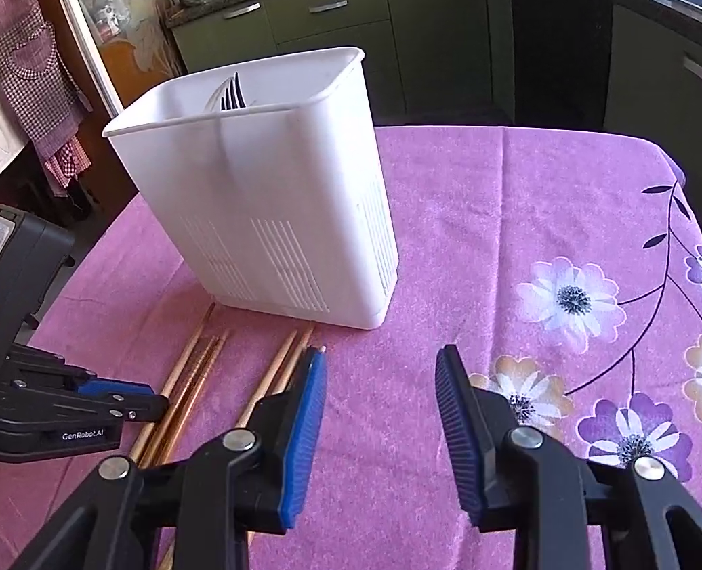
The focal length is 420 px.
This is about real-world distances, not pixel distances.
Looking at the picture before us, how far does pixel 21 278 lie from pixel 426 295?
0.760 feet

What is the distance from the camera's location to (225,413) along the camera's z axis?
245 mm

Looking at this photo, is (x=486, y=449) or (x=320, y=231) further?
(x=320, y=231)

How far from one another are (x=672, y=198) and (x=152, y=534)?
389 mm

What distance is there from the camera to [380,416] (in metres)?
0.22

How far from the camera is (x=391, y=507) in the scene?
0.19 meters

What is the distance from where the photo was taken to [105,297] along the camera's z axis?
1.142 ft

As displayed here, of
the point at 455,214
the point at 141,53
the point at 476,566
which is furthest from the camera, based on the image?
the point at 141,53

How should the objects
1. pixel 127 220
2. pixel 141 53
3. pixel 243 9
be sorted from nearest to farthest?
pixel 127 220
pixel 141 53
pixel 243 9

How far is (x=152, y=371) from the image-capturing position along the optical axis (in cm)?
27.9

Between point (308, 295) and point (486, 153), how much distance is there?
228mm

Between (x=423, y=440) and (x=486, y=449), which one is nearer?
(x=486, y=449)

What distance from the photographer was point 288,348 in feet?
0.87

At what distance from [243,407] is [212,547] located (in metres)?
0.20

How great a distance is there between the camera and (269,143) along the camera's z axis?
160mm

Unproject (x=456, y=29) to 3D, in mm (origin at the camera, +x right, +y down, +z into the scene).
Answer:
(415, -1028, 1416)

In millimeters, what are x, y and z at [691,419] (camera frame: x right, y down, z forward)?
(188, 79, 166)

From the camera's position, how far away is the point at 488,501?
6.8cm

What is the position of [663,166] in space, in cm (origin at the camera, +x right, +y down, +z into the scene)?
(28.9, -10.6, 29.6)

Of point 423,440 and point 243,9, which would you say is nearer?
point 423,440

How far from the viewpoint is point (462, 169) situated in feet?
1.14

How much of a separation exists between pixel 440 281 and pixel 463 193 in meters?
0.10

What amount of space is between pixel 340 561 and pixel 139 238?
361mm
